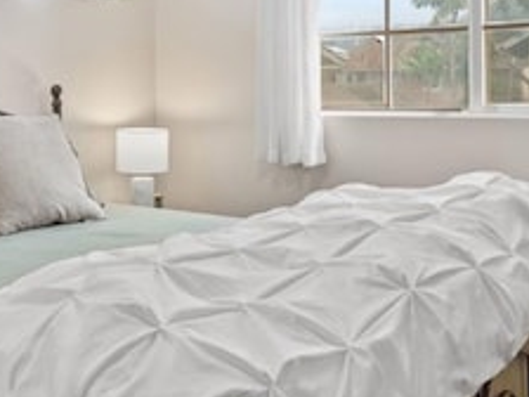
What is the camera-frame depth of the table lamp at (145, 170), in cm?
402.7
